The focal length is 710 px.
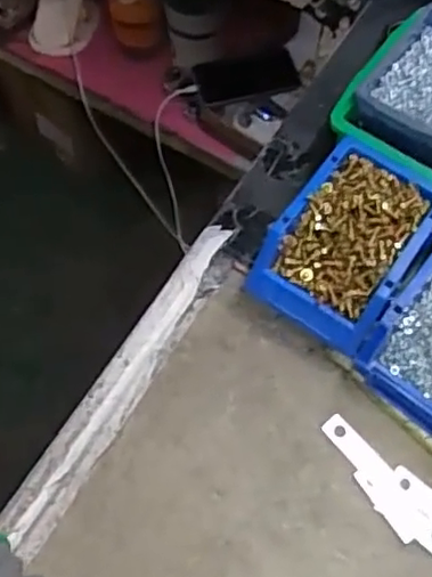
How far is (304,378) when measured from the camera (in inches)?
22.87

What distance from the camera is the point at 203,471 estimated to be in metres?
0.551

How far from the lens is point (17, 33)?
122.3 cm

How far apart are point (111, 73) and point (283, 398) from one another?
0.806 meters

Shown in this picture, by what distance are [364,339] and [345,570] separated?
0.553 ft

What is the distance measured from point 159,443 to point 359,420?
159mm

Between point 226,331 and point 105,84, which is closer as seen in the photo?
point 226,331

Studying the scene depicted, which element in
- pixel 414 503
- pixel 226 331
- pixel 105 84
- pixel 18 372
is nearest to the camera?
pixel 414 503

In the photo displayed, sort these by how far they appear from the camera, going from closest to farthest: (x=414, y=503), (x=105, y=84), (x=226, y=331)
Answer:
(x=414, y=503), (x=226, y=331), (x=105, y=84)

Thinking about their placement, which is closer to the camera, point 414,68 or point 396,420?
point 396,420

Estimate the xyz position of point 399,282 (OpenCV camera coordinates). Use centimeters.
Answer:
(14.2, -0.5, 53.7)

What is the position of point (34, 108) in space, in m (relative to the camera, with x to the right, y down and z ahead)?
(-0.340, -0.341, 1.362)

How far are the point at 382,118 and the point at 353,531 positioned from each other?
33.9 centimetres

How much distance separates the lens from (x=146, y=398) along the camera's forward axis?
57.6cm

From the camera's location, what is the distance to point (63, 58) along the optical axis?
1.216 m

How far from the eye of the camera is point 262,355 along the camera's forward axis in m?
0.588

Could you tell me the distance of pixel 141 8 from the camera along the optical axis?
1106 mm

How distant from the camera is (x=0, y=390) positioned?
1.393m

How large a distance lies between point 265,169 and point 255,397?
0.714 feet

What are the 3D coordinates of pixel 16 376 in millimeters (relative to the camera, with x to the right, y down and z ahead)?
(-379, 167, 1401)

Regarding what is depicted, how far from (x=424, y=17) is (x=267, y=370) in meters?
0.359

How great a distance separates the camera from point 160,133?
116.9 cm

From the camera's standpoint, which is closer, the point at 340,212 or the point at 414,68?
the point at 340,212
